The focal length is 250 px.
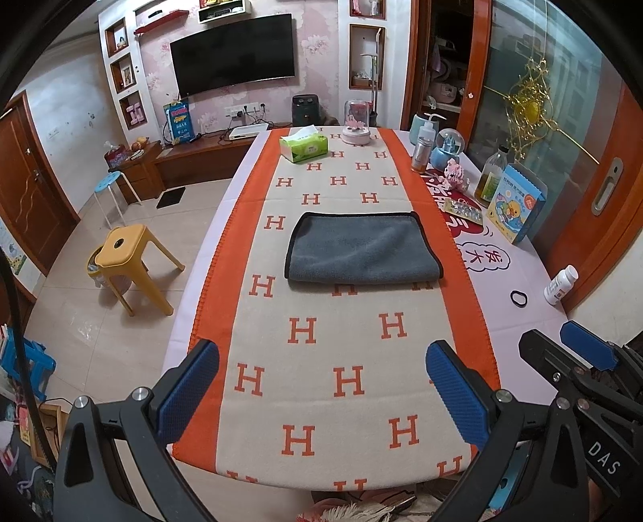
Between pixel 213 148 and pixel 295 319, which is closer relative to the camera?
pixel 295 319

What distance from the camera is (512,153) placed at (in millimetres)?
583

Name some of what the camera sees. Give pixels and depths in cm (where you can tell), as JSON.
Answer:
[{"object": "white pill bottle", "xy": [561, 284]}, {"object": "glass dome ornament", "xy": [355, 123]}, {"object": "green tissue box", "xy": [303, 146], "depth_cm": 70.7}, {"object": "yellow stool", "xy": [128, 257], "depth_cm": 93.0}, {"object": "black hair tie", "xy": [519, 298]}, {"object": "grey towel", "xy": [361, 248], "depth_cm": 47.9}]

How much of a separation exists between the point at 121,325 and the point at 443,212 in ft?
5.88

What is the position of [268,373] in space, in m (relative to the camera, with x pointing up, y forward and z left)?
(-0.155, 0.351, 0.079)

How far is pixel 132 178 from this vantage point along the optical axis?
1756 mm

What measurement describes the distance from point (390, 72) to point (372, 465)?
7.649ft

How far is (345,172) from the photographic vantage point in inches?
27.32

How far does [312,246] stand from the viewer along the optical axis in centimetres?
49.1

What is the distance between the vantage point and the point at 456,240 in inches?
20.47

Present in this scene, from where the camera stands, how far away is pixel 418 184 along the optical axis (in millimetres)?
662

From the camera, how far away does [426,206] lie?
59.1cm

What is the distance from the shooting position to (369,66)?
4.940 feet

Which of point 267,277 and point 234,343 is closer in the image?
point 234,343

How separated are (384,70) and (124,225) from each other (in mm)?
2719

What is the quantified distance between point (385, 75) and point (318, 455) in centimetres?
234.6

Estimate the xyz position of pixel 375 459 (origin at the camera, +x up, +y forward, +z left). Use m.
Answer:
(-0.262, 0.266, -0.077)

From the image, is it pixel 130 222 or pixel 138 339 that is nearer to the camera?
pixel 138 339
